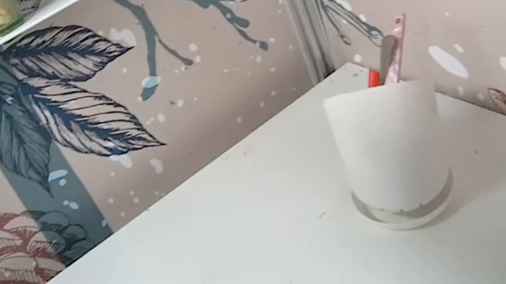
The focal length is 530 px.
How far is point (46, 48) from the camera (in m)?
0.767
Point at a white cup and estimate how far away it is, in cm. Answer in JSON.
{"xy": [384, 122], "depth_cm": 51.8}
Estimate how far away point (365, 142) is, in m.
0.541
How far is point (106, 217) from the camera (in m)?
0.861
